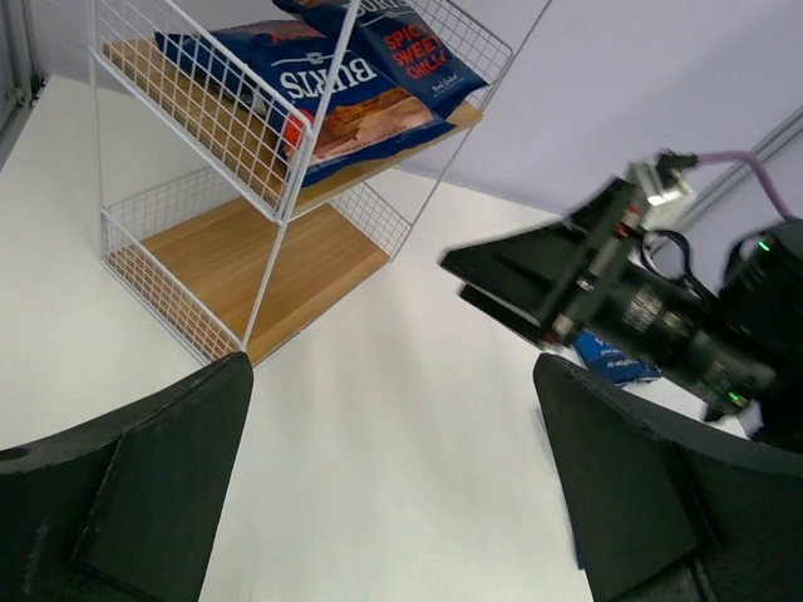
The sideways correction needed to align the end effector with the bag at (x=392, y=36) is 1 cm to the left.
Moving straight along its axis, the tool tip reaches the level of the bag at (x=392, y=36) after 38 cm.
